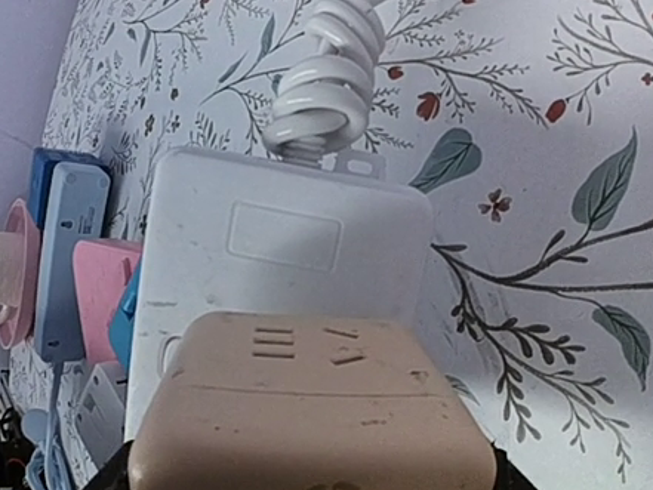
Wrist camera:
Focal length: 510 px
Measured from the camera, the point at column 443, row 323 is 172 millimeters away.
Looking at the point at column 364, row 395 and the point at column 250, row 110, the one further back is the point at column 250, row 110.
In camera coordinates, the cream cube adapter at column 310, row 447 has a depth of 68 millimeters.
